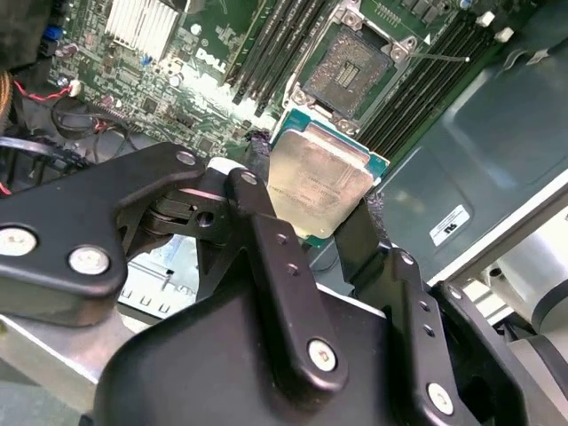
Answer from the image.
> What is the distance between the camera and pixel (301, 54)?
approx. 0.282 metres
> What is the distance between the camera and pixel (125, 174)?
approx. 0.084 metres
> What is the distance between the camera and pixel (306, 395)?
approx. 0.057 metres
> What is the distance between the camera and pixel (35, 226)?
approx. 0.061 metres
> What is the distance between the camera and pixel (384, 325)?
approx. 0.090 metres
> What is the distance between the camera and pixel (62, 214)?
approx. 0.066 metres
